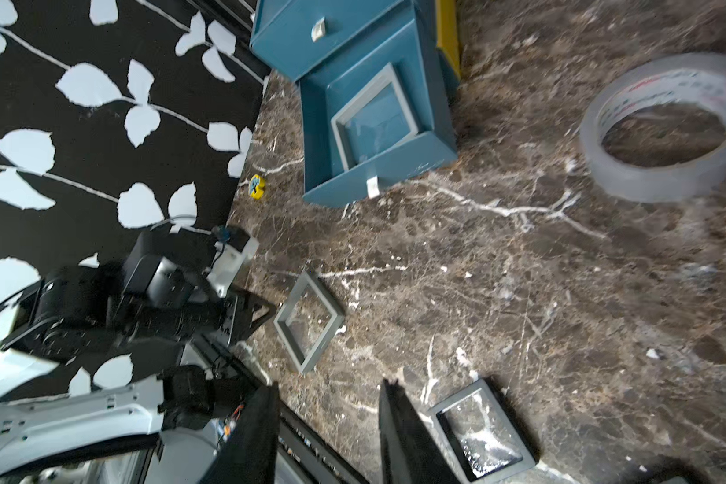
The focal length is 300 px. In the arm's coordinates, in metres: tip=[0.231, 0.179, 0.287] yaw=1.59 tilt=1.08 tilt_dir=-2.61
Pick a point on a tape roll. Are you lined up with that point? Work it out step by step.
Tape roll: at (665, 84)
Where the gripper would land if it went straight down: (523, 379)
Error right in the image ≈ 0.157 m
Error up in the image ≈ 0.212 m
Image right, in the arm's axes = (cos(yaw), sin(yaw)) = (cos(1.59), sin(1.59)) = (-0.019, 1.000)
Image up, in the arm's axes = (-sin(yaw), cos(yaw)) = (-1.000, -0.019)
Move = error right · image right + error up · image up = 0.157 · (-0.019, 1.000) + 0.212 · (-1.000, -0.019) = (-0.215, 0.153) m
New position = tip + move = (0.231, 0.179) + (-0.215, 0.153) = (0.016, 0.332) m
Length of the move = √((-0.215)² + 0.153²) = 0.264 m
Lined up (within 0.02 m)? 0.264 ≥ 0.02, so no
